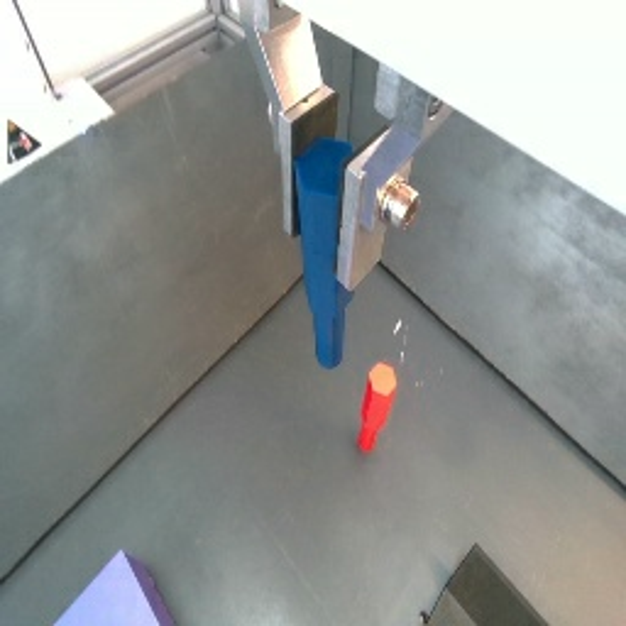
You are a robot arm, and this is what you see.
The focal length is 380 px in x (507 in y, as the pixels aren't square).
How far into the scene is the point at (482, 492), counting from the camera?
Around 14.3 in.
Find a peg and give the pixel.
(375, 409)
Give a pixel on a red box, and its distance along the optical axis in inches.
Red box not found.
In three-dimensional space, how far apart are the point at (155, 199) and the point at (368, 519)?
Around 12.0 in.
